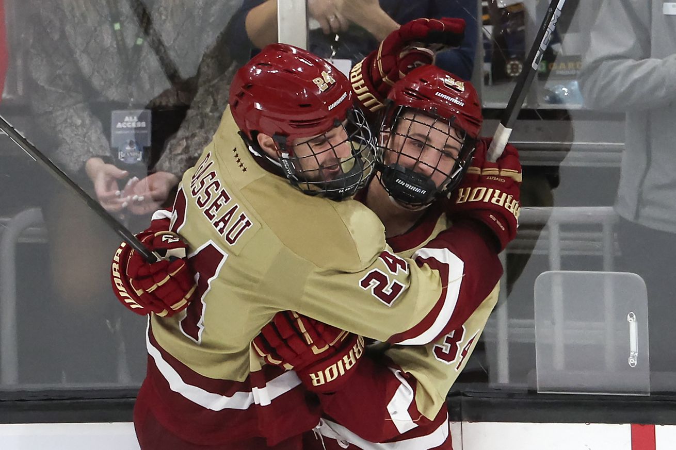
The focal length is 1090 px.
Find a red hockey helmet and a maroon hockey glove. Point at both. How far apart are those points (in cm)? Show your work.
Red hockey helmet: at (303, 114), depth ~ 189.8 cm
Maroon hockey glove: at (402, 56), depth ~ 222.1 cm
Offset across the image ~ 24.2 cm
Depth offset = 222.1 - 189.8 = 32.3 cm
Distance = sqrt(offset across the image**2 + depth offset**2) = sqrt(24.2**2 + 32.3**2) = 40.4 cm
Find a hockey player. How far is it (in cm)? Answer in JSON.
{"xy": [407, 222], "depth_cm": 222.1}
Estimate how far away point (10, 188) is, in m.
2.686
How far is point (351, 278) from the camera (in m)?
1.921
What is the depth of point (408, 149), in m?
2.121
